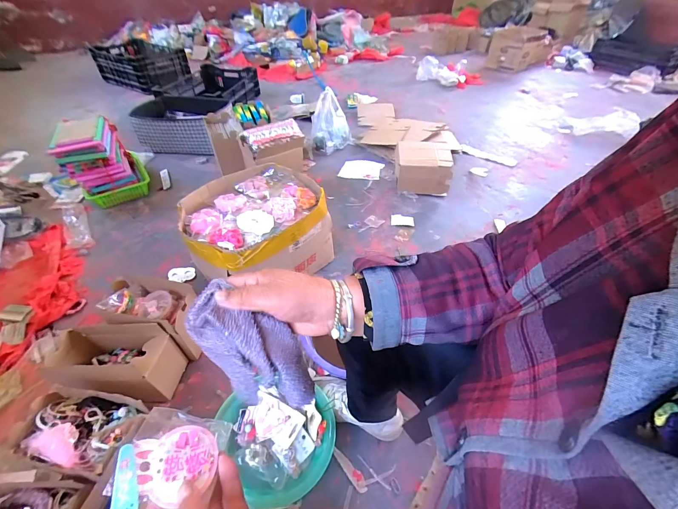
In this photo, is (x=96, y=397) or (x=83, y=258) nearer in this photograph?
(x=96, y=397)

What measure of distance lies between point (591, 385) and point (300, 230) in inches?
27.95

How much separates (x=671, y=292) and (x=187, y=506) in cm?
30.6

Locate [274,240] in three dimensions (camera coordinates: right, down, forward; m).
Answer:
(-0.164, -0.035, 0.776)

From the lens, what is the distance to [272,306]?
0.28m

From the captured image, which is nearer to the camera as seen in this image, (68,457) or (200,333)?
(200,333)

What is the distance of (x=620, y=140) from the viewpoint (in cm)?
177.4

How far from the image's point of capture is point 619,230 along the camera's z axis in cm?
19.1

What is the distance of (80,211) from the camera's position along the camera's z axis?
1279 millimetres

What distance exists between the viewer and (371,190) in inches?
55.84

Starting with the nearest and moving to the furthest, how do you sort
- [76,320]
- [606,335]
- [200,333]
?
[606,335]
[200,333]
[76,320]

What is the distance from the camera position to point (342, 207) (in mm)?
1318

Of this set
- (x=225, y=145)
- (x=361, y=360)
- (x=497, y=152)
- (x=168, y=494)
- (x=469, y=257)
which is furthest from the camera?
(x=497, y=152)

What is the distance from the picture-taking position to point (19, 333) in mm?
874

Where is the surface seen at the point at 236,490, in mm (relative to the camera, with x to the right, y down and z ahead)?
(-82, 188, 246)

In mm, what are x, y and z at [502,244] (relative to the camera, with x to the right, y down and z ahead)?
(175, -11, 329)

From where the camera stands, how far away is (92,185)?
126.2cm

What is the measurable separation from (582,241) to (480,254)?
13.0 cm

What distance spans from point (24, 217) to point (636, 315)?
178.3cm

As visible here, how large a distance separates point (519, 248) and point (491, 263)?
0.125ft

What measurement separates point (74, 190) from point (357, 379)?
1.59 meters

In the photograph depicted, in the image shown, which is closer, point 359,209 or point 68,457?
point 68,457

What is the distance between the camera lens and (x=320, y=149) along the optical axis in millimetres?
1715
